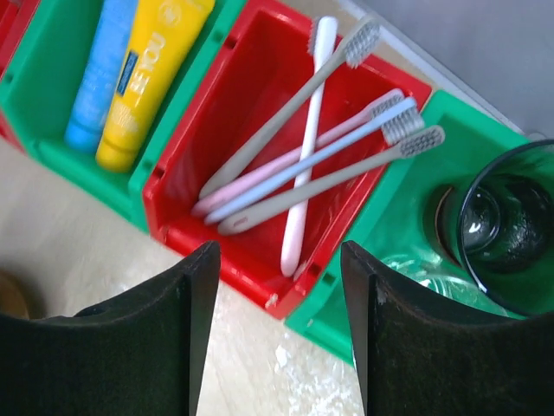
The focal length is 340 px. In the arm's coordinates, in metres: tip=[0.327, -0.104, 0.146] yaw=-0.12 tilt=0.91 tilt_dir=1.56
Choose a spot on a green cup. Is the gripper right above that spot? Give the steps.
Green cup: at (489, 220)
Where the gripper would land: (302, 236)
Offset right in the image ≈ 0.128 m
Offset up in the image ≈ 0.010 m
Image right, in the arm's axes = (cos(yaw), sin(yaw)) = (cos(-0.12), sin(-0.12)) = (0.993, -0.120)
Image up, in the arm's axes = (-sin(yaw), cos(yaw)) = (0.120, 0.993)
Move = offset right * image right + offset up * image up = 0.128 * (0.993, -0.120) + 0.010 * (0.120, 0.993) = (0.128, -0.005) m
New position = tip + move = (0.327, -0.104) + (0.128, -0.005) = (0.455, -0.109) m
Distance to move = sqrt(0.128^2 + (-0.005)^2) = 0.128 m
Lined up (within 0.02 m)? 0.128 >= 0.02, so no
